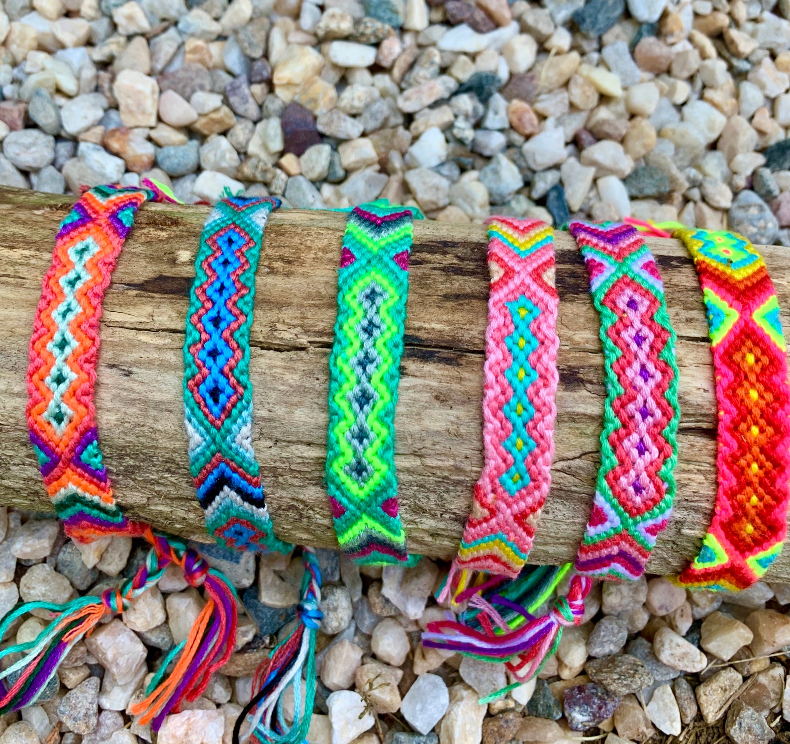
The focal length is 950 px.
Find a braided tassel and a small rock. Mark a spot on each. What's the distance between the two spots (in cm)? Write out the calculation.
Braided tassel: at (510, 640), depth ~ 22.1 cm
Small rock: at (619, 674), depth ~ 23.4 cm
Difference in the image plane ~ 3.1 cm
Depth difference = 23.4 - 22.1 = 1.3 cm
Straight-line distance = sqrt(difference in the image plane**2 + depth difference**2) = sqrt(3.1**2 + 1.3**2) = 3.4 cm
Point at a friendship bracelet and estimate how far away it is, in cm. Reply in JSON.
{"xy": [91, 478], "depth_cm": 19.7}
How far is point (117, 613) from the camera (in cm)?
23.6
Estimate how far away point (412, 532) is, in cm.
20.0
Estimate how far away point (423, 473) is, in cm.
19.2
